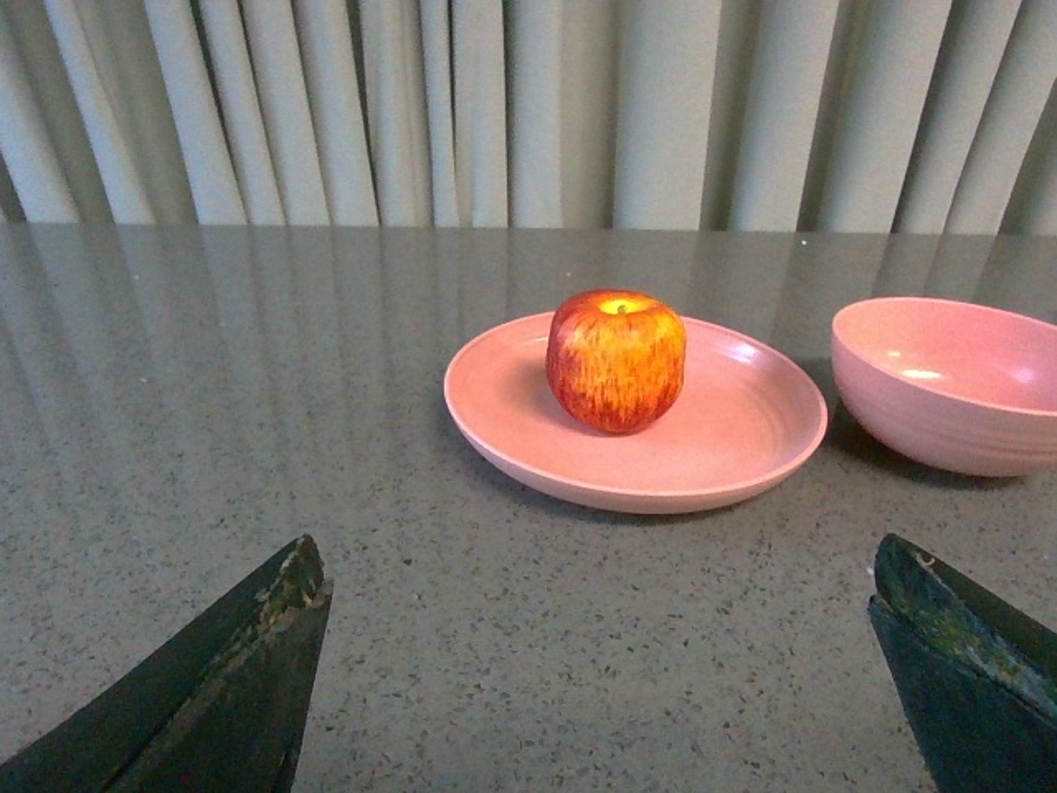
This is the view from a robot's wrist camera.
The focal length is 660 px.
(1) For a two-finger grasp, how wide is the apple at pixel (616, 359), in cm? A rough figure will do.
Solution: About 7 centimeters.
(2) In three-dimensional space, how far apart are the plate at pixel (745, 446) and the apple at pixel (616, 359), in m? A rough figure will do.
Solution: About 0.08 meters.
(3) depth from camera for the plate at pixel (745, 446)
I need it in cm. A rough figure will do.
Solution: About 33 centimeters.
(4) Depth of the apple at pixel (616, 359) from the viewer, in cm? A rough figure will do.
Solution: About 31 centimeters.
